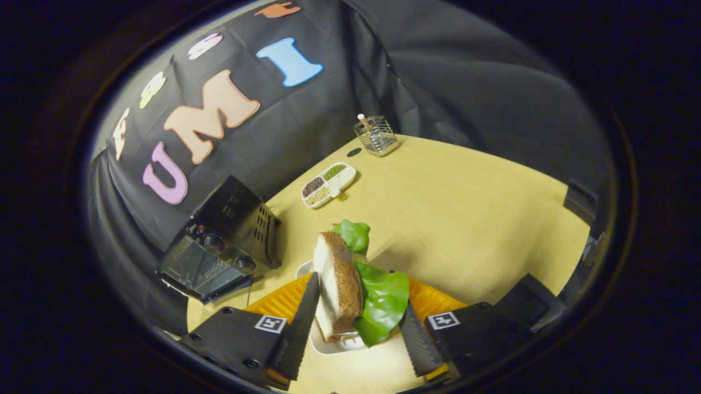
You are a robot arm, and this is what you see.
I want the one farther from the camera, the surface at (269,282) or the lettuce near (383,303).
the surface at (269,282)
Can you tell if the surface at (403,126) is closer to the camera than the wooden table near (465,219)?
no
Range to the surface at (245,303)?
approximately 27.0 cm
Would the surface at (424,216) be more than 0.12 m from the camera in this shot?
yes
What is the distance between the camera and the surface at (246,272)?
approximately 26.7 cm
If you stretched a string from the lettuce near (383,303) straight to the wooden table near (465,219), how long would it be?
approximately 18.0 cm
